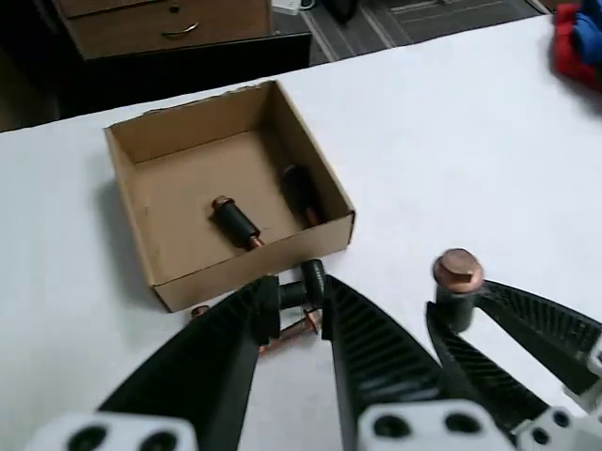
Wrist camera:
depth reading for the loose bolt at <288, 333>: 0.29 m
the loose sleeve at <309, 277> distance from viewpoint: 0.31 m
the spot at pixel <525, 412> depth from viewpoint: 0.16 m
the spot at pixel <46, 23> depth from viewpoint: 1.46 m
the spot at pixel <113, 366> z distance from camera: 0.29 m
depth reading for the spot at pixel <402, 212>: 0.36 m
the spot at pixel <591, 322> z distance from camera: 0.17 m
the spot at pixel <423, 242> distance from viewpoint: 0.34 m
